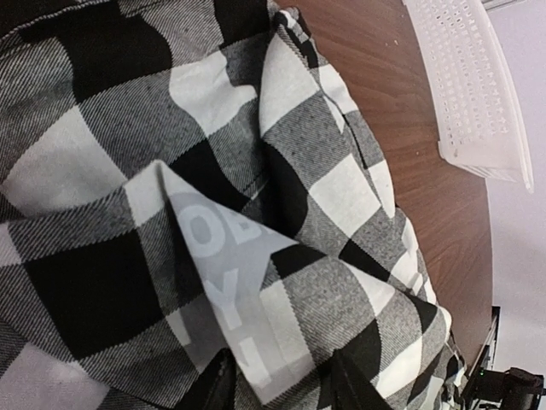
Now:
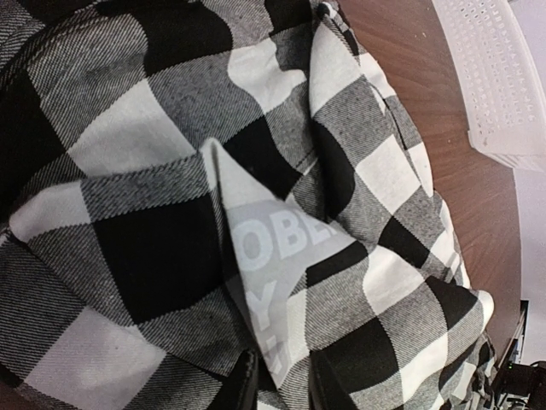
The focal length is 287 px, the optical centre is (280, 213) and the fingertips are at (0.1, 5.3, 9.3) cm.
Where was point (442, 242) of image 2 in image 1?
[403, 263]
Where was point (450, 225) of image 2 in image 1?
[414, 243]
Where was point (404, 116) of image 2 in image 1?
[366, 132]
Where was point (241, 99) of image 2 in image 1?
[181, 122]
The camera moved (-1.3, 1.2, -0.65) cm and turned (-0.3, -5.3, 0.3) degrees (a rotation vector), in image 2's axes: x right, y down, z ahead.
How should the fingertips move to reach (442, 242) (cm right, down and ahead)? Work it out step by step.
In image 1: (403, 263)
Lens distortion: large, but it mostly cancels out here
With the camera's turn undone = (403, 263) rotated by (0.3, 5.3, -0.3) degrees = (436, 263)
Parallax in y = 263 - 242 = 21 px
Pixels from centre = 263 - 213 = 50 px
Depth = (focal length * move down - pixels from centre * move ahead) / parallax = (287 * 1.2 - 50 * (-0.65)) / 21 = (344.4 - (-32.5)) / 21 = 376.9 / 21 = 17.9 cm
Right of the camera ≈ 11.4 cm
Down from the camera ≈ 2.0 cm
Offset = (right, down, depth) - fingertips = (11.4, 2.0, 17.9) - (0.1, 5.3, 9.3) = (11.3, -3.3, 8.6) cm
Is that point where the fingertips would close? no
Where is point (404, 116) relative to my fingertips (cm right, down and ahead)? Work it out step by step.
In image 1: (366, 132)
Lens distortion: too large to triangulate
Estimated depth ≈ 16.4 cm
Right of the camera ≈ 7.9 cm
Down from the camera ≈ -6.2 cm
Offset = (right, down, depth) - fingertips = (7.9, -6.2, 16.4) - (0.1, 5.3, 9.3) = (7.8, -11.5, 7.1) cm
Is that point where the fingertips would close? no
